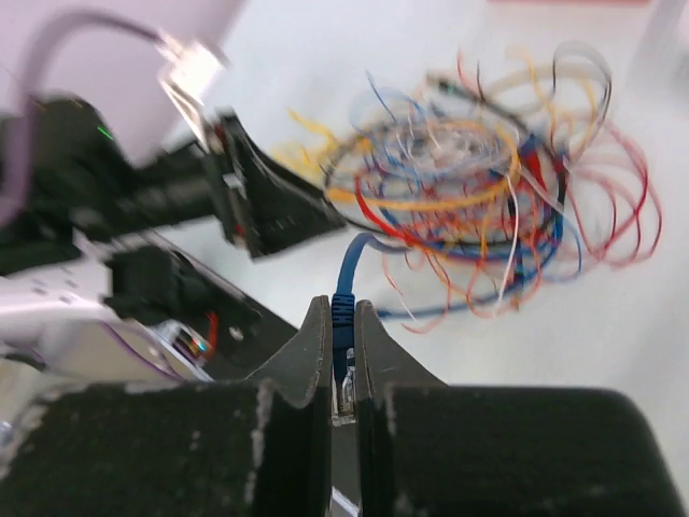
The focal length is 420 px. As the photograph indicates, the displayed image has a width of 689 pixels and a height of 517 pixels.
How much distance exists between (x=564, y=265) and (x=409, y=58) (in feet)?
1.096

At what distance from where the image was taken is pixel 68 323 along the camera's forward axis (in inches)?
28.37

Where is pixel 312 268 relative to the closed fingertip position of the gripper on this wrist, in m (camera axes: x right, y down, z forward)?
(-0.045, -0.007, 0.385)

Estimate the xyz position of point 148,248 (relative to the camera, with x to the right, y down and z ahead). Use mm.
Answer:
(-235, -15, 489)

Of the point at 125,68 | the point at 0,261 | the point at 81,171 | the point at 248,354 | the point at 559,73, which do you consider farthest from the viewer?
the point at 125,68

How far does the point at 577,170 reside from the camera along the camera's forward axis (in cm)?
43.0

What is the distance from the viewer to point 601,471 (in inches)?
1.16

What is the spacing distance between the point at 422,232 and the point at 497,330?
0.439 feet

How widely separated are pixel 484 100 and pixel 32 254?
47.4 cm

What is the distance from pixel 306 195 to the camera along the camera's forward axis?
0.327m

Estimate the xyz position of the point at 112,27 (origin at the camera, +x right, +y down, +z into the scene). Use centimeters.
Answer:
(-36.4, -35.9, 63.9)

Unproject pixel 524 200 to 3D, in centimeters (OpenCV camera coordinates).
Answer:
(18.4, -6.3, 43.9)

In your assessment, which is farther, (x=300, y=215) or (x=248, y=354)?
(x=248, y=354)

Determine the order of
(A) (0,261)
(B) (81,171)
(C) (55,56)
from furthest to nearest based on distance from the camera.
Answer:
(C) (55,56)
(A) (0,261)
(B) (81,171)

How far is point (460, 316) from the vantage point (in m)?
0.440

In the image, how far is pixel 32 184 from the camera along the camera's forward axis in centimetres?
26.7

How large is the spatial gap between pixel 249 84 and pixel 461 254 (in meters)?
0.452

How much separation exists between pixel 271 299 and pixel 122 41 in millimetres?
486

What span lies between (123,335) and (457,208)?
534 mm

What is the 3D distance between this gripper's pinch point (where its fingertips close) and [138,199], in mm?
237

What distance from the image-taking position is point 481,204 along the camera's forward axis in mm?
459

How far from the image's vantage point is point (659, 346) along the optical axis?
36.5 centimetres

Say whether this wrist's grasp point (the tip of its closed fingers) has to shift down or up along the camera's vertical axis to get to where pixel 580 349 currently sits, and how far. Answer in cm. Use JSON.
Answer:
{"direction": "down", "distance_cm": 6.6}

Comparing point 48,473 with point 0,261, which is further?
point 0,261

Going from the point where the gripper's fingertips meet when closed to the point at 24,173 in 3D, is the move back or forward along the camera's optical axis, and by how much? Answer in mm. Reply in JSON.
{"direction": "forward", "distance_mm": 107}

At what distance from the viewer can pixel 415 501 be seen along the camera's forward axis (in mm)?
29

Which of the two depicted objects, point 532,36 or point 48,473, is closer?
point 48,473
